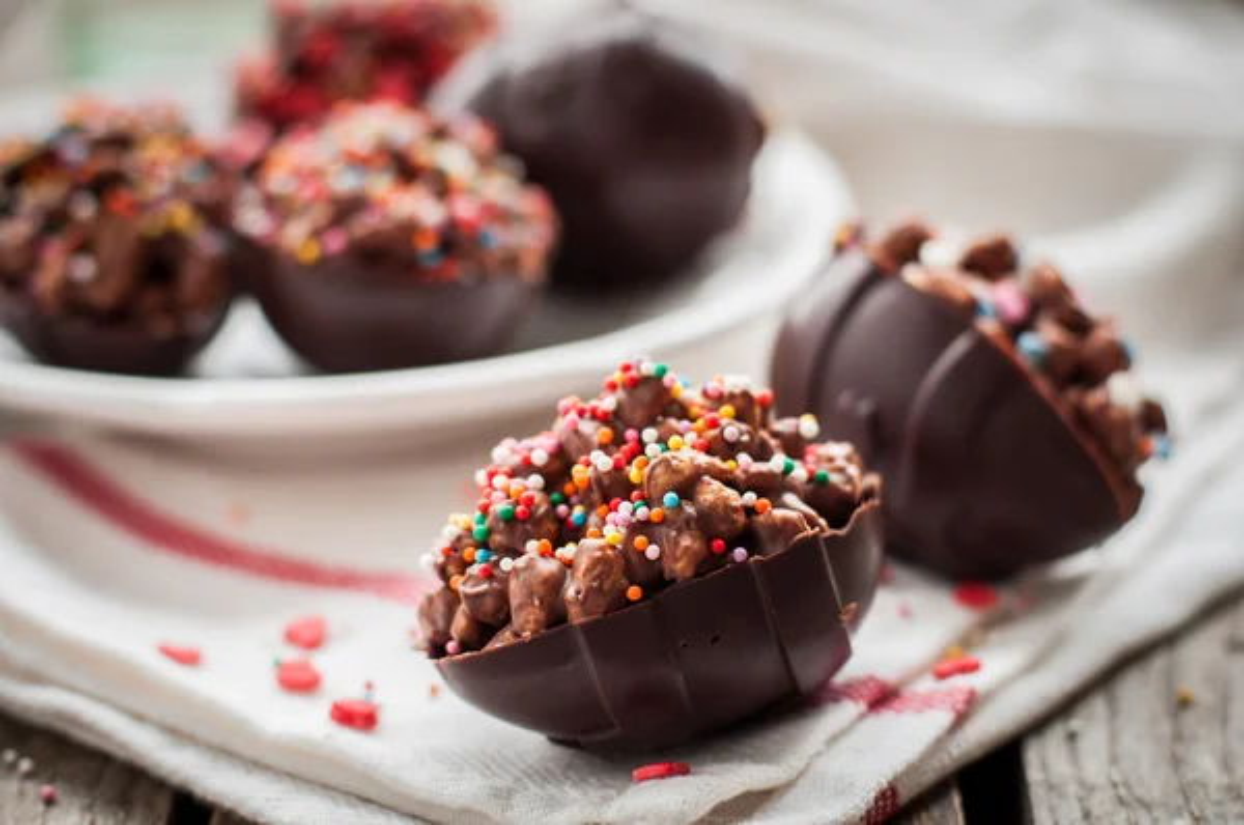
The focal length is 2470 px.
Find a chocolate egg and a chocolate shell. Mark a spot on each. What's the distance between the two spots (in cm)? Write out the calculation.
Chocolate egg: at (656, 566), depth ≈ 33.5 cm
Chocolate shell: at (687, 647), depth ≈ 33.7 cm
Gap in the image plane ≈ 1.2 cm
Depth gap = 33.7 − 33.5 = 0.2 cm
Total distance = √(gap in the image plane² + depth gap²) = √(1.2² + 0.2²) = 1.2 cm
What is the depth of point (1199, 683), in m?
0.39
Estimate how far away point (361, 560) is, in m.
0.42
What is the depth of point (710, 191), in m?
0.50
